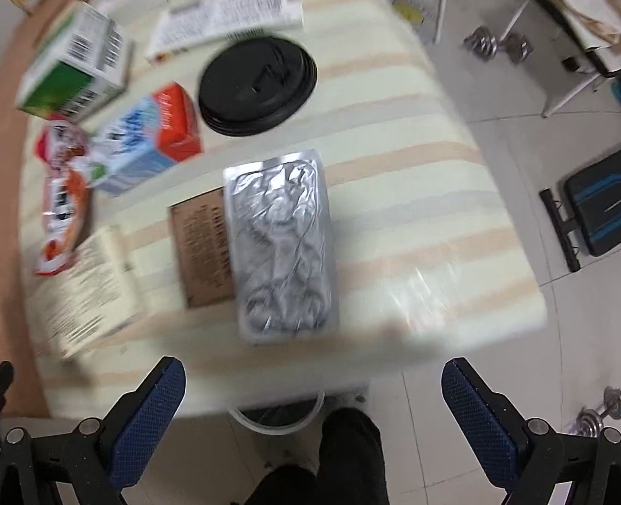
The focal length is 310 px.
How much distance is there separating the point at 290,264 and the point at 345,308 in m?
0.053

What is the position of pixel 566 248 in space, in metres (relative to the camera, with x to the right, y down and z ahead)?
(0.887, -0.031, 0.791)

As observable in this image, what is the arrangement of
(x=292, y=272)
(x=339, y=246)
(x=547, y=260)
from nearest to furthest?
(x=292, y=272), (x=339, y=246), (x=547, y=260)

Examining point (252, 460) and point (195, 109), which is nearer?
point (195, 109)

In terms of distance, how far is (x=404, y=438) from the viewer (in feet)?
2.792

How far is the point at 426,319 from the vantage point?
188 mm

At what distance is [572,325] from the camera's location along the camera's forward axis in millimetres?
780

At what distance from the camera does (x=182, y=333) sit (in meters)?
0.214

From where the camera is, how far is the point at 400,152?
19.7 cm

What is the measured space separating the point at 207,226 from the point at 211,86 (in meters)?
0.115

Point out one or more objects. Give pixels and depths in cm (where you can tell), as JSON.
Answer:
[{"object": "striped tablecloth", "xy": [416, 172], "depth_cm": 19.4}, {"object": "folding chair", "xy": [606, 22]}, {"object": "carton", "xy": [145, 142]}, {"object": "black cup lid", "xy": [258, 84], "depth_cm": 20.6}, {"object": "brown card", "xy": [200, 252], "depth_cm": 21.5}, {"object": "silver blister pack", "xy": [280, 242]}]

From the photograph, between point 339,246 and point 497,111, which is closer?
point 339,246

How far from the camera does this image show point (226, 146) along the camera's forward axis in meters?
0.216

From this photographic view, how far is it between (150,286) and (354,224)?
0.163 metres

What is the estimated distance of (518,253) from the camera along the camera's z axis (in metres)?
0.181

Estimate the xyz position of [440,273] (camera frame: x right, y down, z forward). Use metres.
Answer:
(0.085, 0.013, 0.188)

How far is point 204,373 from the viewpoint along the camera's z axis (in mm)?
210

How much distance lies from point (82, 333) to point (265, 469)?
0.989 meters
